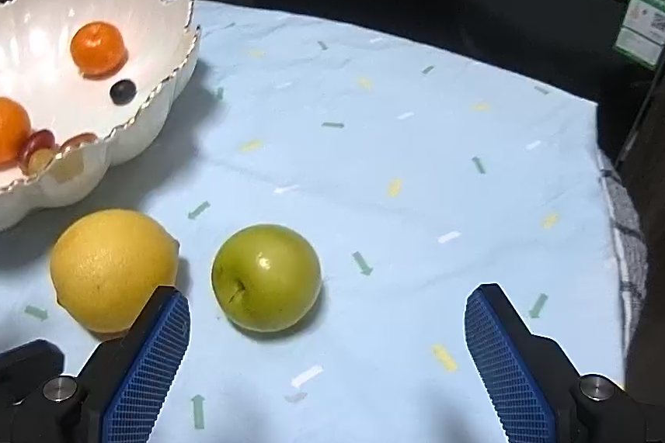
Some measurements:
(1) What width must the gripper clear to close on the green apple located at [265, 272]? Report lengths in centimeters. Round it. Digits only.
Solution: 5
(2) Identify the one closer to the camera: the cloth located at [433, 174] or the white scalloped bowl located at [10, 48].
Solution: cloth
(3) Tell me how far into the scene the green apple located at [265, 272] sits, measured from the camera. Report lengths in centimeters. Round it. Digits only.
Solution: 19
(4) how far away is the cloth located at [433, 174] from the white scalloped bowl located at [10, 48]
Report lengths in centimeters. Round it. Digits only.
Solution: 37
